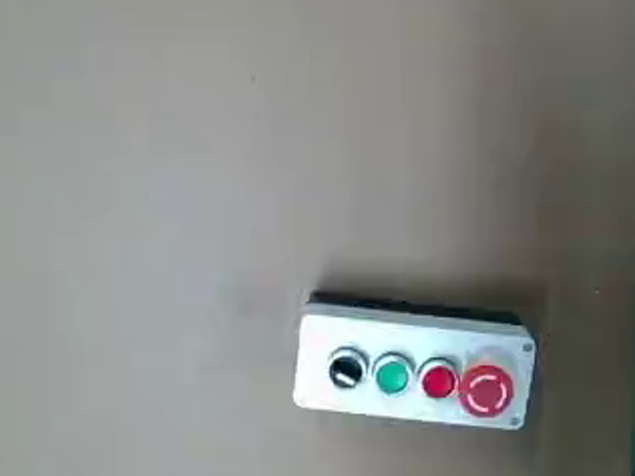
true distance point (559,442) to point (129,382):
356 mm
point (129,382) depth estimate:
644 mm
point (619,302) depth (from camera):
607 mm
